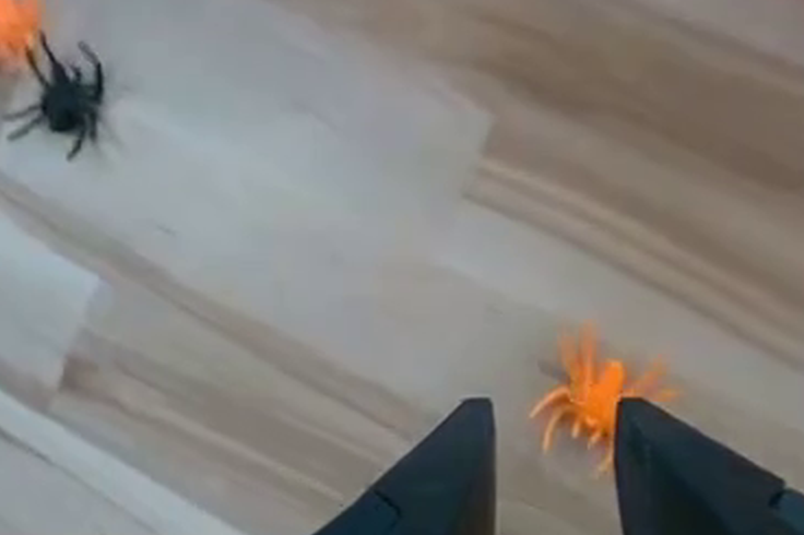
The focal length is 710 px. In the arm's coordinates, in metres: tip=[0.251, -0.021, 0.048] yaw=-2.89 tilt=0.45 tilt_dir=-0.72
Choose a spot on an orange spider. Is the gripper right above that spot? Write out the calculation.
Orange spider: at (590, 391)
Where the gripper would land: (611, 389)
Error right in the picture ~ -0.005 m
Error up in the picture ~ -0.001 m
Picture right, in the arm's axes = (cos(yaw), sin(yaw)) = (cos(-2.89), sin(-2.89)) = (-0.969, -0.249)
Picture up, in the arm's axes = (-sin(yaw), cos(yaw)) = (0.249, -0.969)
Move = error right * picture right + error up * picture up = -0.005 * (-0.969, -0.249) + (-0.001) * (0.249, -0.969) = (0.005, 0.002) m
Target = tip + move = (0.251, -0.021) + (0.005, 0.002) = (0.256, -0.019) m
Distance to move = sqrt(0.005**2 + 0.002**2) = 0.005 m
Lined up (within 0.02 m)? 0.005 < 0.02, so yes
